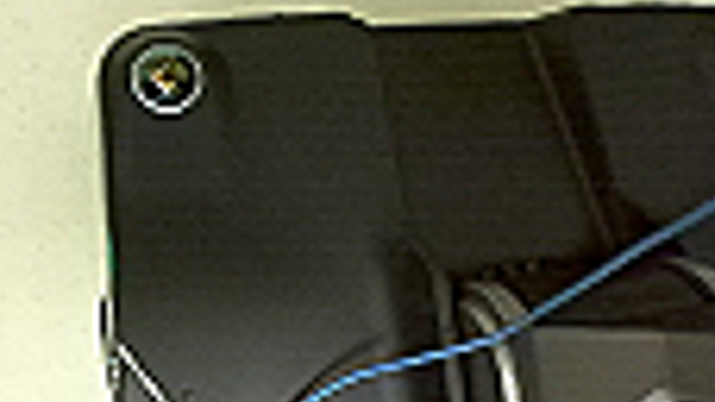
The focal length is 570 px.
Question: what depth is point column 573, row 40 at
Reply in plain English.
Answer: 53.2 cm.

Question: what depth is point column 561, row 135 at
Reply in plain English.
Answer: 54.0 cm.

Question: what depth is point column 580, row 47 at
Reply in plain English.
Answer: 53.0 cm.

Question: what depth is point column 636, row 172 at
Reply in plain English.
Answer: 50.8 cm.

